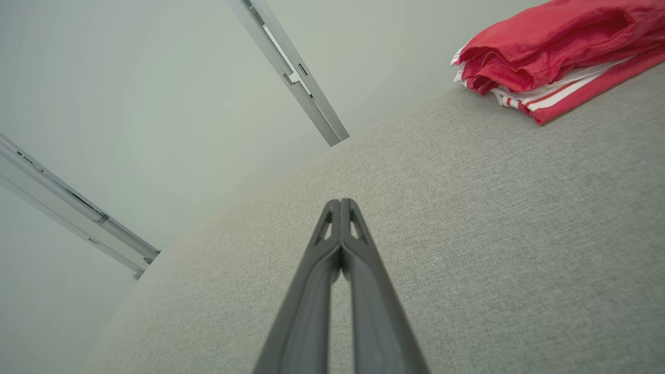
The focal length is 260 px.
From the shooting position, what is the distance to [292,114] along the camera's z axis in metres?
0.784

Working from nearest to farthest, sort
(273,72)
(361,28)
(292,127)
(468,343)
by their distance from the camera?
(468,343), (361,28), (273,72), (292,127)

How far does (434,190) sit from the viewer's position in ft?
0.817

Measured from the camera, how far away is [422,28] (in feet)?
2.061

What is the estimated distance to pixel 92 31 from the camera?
67.0 cm

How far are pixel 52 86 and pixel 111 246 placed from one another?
657mm

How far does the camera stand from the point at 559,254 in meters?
0.159

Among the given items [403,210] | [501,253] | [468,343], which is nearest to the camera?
[468,343]

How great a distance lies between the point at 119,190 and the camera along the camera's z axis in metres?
0.999

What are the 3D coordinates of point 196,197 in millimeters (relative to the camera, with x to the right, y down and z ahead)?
(-533, 44, 998)

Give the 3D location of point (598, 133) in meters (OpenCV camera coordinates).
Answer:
(0.215, -0.042, 0.198)

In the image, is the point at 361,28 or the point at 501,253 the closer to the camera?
the point at 501,253

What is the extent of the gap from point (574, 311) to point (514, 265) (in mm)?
39

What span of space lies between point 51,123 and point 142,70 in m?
0.452

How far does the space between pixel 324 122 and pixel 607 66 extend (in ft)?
2.097

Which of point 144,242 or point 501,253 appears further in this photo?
point 144,242

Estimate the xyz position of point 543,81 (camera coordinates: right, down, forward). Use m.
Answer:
(0.196, -0.097, 0.231)

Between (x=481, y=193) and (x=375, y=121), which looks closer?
(x=481, y=193)

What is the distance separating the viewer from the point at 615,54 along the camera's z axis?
0.719 ft

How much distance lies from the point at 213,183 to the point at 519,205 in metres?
0.962

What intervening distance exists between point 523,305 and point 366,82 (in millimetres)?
663

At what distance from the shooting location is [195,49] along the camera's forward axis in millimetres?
690

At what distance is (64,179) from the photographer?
0.980m
